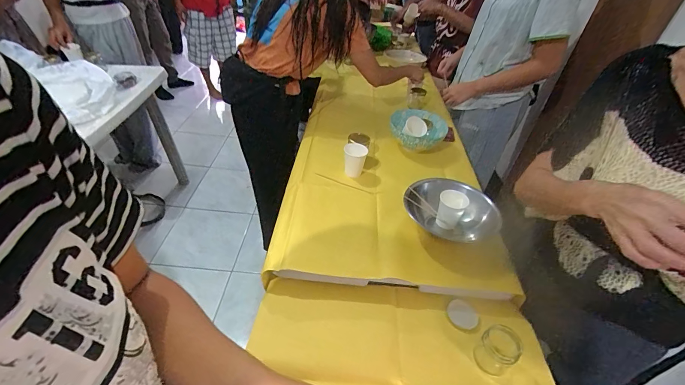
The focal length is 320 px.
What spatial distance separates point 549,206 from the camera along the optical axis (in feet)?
1.732

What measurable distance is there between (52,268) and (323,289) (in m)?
0.598

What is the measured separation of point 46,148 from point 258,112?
3.265 feet

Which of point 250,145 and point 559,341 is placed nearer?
point 559,341

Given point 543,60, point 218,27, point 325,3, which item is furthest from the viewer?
point 218,27

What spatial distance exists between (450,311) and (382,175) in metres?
0.452

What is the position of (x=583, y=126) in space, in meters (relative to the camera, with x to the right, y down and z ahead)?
(0.420, -0.115, 0.555)

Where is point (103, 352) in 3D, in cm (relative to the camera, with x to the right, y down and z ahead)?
(-13.9, 9.3, 18.5)

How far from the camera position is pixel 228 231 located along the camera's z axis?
1.726m

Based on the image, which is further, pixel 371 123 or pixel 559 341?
pixel 371 123

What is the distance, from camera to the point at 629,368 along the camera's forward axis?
62.5cm

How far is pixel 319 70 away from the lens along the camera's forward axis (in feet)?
5.516

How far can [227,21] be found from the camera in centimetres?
243.3

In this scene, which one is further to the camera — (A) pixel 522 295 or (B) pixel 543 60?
(B) pixel 543 60

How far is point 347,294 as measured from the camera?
2.410ft

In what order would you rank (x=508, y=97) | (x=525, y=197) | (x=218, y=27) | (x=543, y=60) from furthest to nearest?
1. (x=218, y=27)
2. (x=508, y=97)
3. (x=543, y=60)
4. (x=525, y=197)

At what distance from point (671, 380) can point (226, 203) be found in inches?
74.35

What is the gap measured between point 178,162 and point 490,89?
168.7 centimetres

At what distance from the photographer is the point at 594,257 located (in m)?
0.591

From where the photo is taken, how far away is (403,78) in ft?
4.414

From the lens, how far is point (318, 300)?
712 millimetres

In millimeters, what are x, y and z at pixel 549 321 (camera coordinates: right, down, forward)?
(450, 280, 693)

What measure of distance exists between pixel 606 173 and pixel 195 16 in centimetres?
263.2
